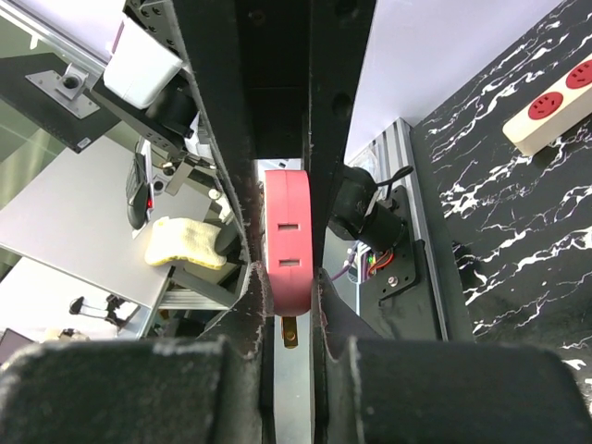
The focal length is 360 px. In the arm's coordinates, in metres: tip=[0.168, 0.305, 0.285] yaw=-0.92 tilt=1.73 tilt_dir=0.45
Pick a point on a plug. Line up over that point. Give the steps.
Plug: at (288, 240)
Spot straight below the gripper: below the image
Offset right in the image ≈ 0.018 m
Offset up in the image ≈ -0.011 m, ignoring height (the point only appears above the landing spot because of the viewpoint)
Image right, in the arm's axes = (cos(yaw), sin(yaw)) = (cos(-0.92), sin(-0.92)) = (0.606, -0.796)
Image up, in the arm's axes = (-sin(yaw), cos(yaw)) = (0.796, 0.606)
Move = offset right × image right + offset up × image up = 0.018 × (0.606, -0.796) + (-0.011) × (0.796, 0.606) = (0.002, -0.021) m
New position = tip + move = (0.168, 0.305) + (0.002, -0.021) = (0.170, 0.284) m
Distance to move = √(0.002² + (-0.021)²) = 0.021 m
Lined up before the move (within 0.02 m)? 0.021 ≥ 0.02, so no
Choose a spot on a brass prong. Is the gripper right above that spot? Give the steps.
Brass prong: at (289, 331)
Spot straight below the gripper: below the image
Offset right in the image ≈ -0.008 m
Offset up in the image ≈ -0.023 m, ignoring height (the point only appears above the landing spot because of the viewpoint)
Image right, in the arm's axes = (cos(yaw), sin(yaw)) = (cos(-0.92), sin(-0.92)) = (0.606, -0.796)
Image up, in the arm's axes = (-sin(yaw), cos(yaw)) = (0.796, 0.606)
Move = offset right × image right + offset up × image up = -0.008 × (0.606, -0.796) + (-0.023) × (0.796, 0.606) = (-0.023, -0.008) m
New position = tip + move = (0.168, 0.305) + (-0.023, -0.008) = (0.145, 0.297) m
Distance to move = √((-0.023)² + (-0.008)²) = 0.024 m
Lined up (within 0.02 m)? 0.024 ≥ 0.02, so no
